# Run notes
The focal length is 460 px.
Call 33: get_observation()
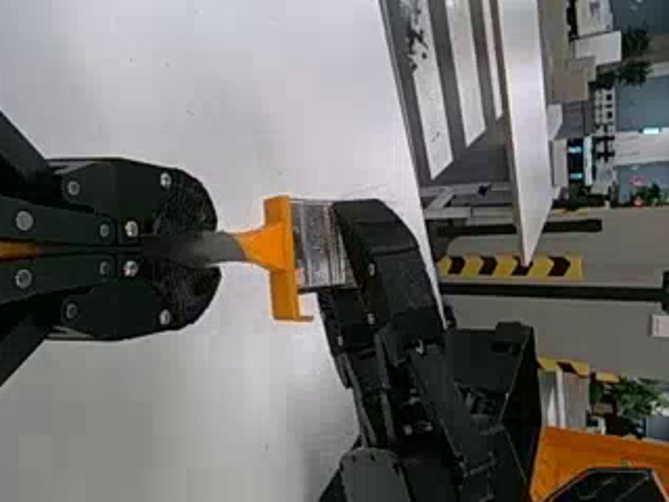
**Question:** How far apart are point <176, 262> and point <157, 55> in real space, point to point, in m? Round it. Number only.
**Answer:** 0.2

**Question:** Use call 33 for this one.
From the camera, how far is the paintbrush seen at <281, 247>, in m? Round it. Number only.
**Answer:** 0.2

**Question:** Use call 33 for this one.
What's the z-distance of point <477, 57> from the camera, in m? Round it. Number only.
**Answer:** 3.4

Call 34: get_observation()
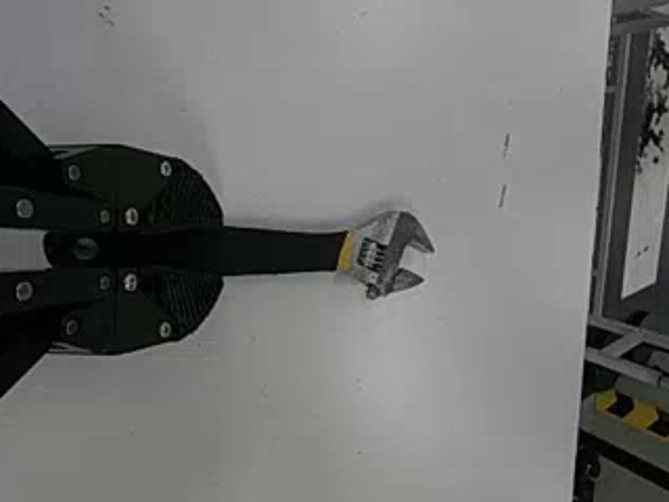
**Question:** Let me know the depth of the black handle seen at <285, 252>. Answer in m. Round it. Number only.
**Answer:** 0.2

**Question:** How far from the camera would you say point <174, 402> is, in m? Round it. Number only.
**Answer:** 0.2

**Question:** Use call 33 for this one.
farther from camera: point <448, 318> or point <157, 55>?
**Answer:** point <448, 318>

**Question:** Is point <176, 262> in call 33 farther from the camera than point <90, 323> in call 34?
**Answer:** yes

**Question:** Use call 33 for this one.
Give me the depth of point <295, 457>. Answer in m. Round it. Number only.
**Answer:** 0.4

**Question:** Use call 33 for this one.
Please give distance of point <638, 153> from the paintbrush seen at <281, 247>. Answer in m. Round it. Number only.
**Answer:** 12.9

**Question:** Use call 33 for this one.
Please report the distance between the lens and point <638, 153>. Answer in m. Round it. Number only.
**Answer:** 10.5

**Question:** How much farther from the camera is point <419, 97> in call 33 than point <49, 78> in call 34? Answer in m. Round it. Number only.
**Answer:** 2.3

